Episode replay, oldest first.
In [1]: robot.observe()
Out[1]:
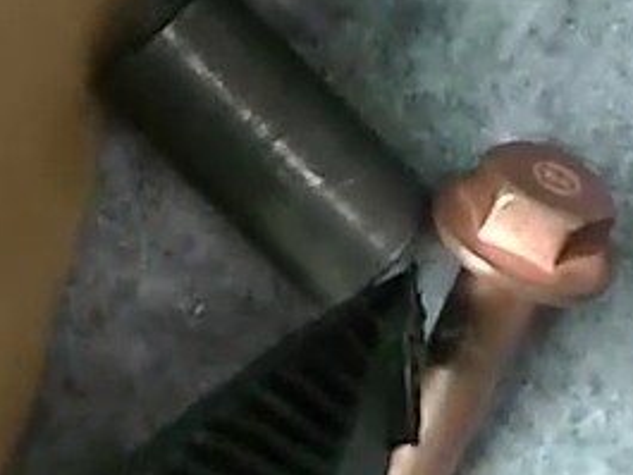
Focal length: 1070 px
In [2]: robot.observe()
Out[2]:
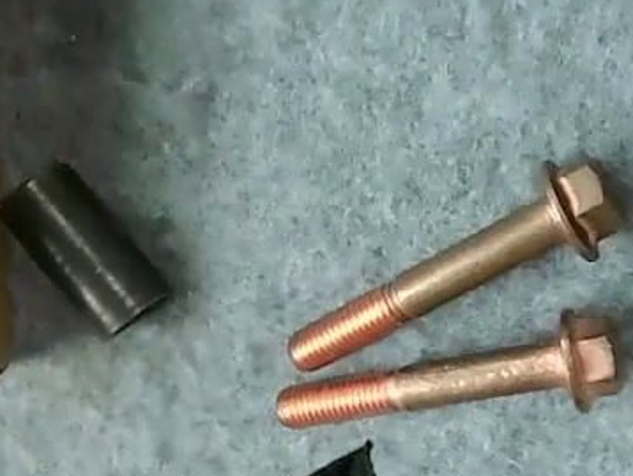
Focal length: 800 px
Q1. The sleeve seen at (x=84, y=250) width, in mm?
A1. 18 millimetres.

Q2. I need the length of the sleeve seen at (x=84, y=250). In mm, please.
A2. 35 millimetres.

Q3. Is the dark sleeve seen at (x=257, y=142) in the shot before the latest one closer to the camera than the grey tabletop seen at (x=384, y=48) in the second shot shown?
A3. Yes.

